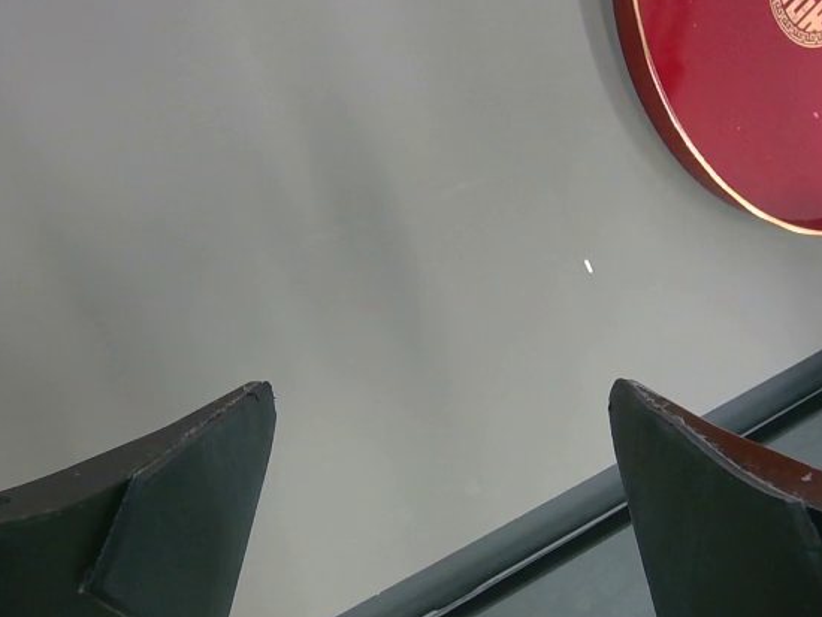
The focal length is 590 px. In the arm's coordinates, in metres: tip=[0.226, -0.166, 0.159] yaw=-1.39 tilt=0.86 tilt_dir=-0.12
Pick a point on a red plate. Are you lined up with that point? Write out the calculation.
Red plate: at (746, 51)
Where the gripper would land if lowered straight down: (344, 343)
Error right in the picture ≈ 0.238 m
Error up in the picture ≈ 0.167 m
Picture right, in the arm's axes = (cos(yaw), sin(yaw)) = (cos(-1.39), sin(-1.39)) = (0.180, -0.984)
Picture up, in the arm's axes = (-sin(yaw), cos(yaw)) = (0.984, 0.180)
Move = error right × picture right + error up × picture up = 0.238 × (0.180, -0.984) + 0.167 × (0.984, 0.180) = (0.207, -0.204) m
Target = tip + move = (0.226, -0.166) + (0.207, -0.204) = (0.433, -0.370) m
Distance to move = √(0.207² + (-0.204)²) = 0.291 m
Lined up (within 0.02 m)? 0.291 ≥ 0.02, so no
